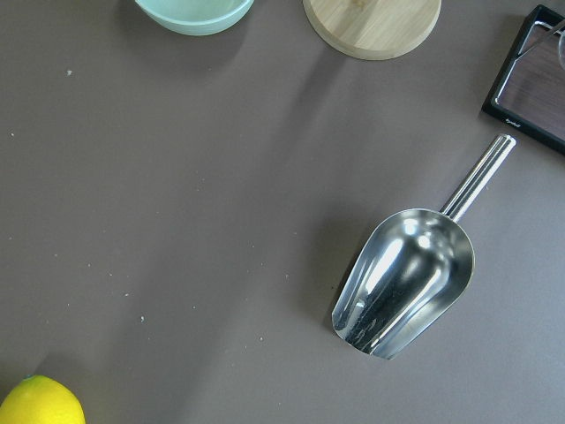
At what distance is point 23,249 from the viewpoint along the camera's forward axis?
1.271ft

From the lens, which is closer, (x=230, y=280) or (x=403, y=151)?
(x=230, y=280)

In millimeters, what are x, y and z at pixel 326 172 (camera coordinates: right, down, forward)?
(43, -38, 414)

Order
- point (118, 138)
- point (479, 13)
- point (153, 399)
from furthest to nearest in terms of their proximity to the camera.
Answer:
1. point (479, 13)
2. point (118, 138)
3. point (153, 399)

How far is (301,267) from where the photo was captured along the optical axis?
15.75 inches

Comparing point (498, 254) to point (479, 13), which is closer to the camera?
point (498, 254)

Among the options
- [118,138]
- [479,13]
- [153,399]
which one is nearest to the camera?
[153,399]

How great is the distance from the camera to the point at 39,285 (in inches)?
15.11

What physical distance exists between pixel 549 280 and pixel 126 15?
1.680 feet

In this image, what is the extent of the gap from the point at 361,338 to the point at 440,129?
0.751 feet

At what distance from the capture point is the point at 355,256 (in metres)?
0.404

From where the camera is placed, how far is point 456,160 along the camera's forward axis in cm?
42.3

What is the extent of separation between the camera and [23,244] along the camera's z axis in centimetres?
38.8

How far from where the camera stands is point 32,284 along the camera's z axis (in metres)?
0.384

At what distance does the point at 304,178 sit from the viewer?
0.412 meters

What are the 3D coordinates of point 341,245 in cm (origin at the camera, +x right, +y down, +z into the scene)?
(5.7, 3.4, 40.5)

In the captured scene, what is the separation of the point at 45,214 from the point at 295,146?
25.2 cm

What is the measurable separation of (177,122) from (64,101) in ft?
0.373

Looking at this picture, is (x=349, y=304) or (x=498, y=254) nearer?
(x=349, y=304)

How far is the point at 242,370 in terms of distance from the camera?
38.4cm

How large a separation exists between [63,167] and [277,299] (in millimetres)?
246

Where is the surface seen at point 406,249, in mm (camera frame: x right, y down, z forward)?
(117, 37, 389)

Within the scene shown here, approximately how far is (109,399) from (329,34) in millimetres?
416
